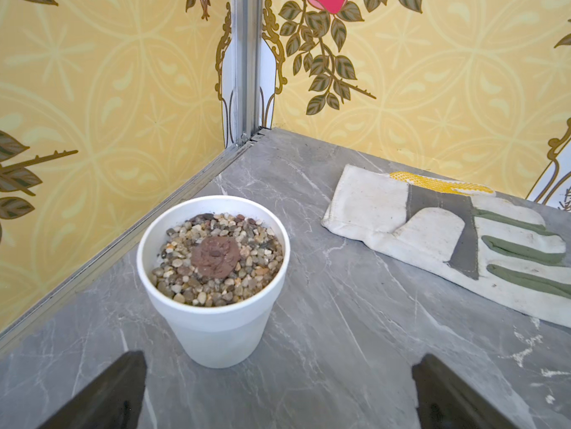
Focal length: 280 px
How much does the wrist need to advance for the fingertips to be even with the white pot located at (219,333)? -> 5.0 centimetres
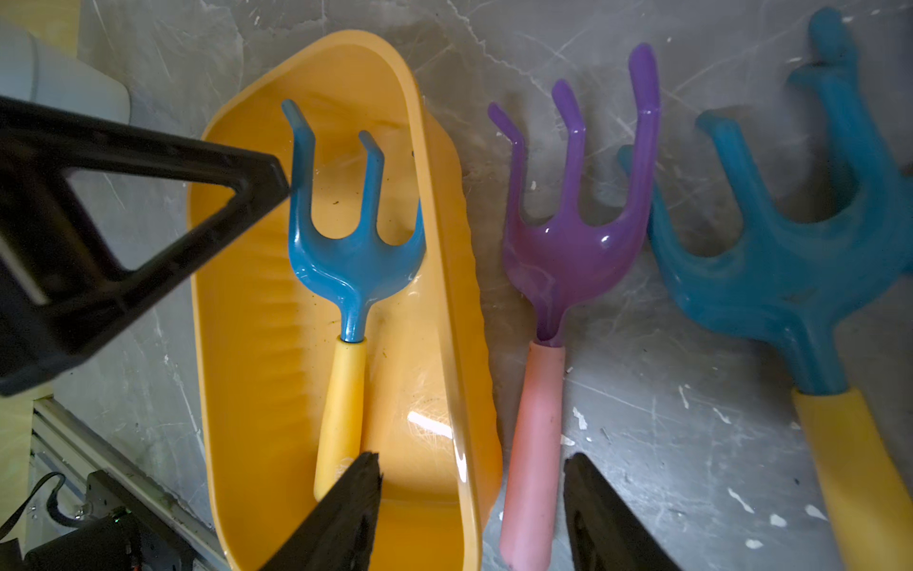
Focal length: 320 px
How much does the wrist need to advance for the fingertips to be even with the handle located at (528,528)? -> 2.4 centimetres
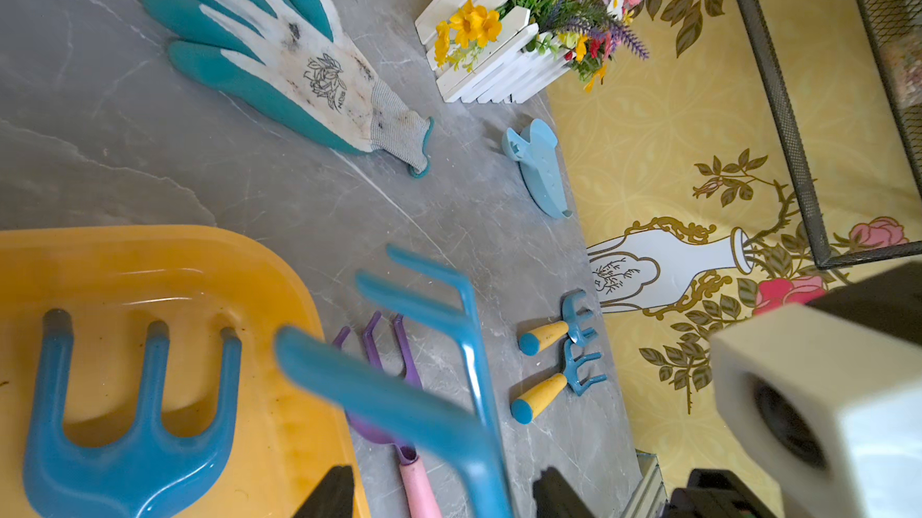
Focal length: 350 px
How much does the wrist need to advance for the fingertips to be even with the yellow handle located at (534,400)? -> 22.0 centimetres
